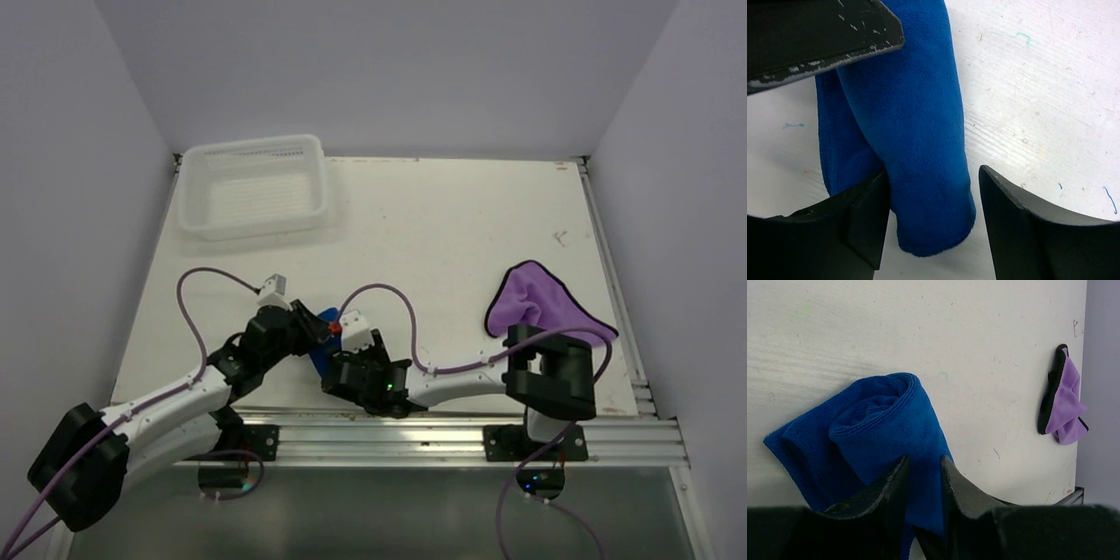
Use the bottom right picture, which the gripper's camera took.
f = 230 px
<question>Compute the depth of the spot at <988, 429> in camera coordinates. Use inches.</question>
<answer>12.4</answer>
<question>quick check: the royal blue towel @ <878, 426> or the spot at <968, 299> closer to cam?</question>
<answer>royal blue towel @ <878, 426></answer>
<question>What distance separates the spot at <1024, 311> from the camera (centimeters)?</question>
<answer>37.4</answer>
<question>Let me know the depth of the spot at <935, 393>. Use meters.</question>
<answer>0.241</answer>
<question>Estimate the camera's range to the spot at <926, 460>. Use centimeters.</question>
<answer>14.9</answer>
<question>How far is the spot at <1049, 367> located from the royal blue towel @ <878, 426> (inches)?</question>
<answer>17.3</answer>
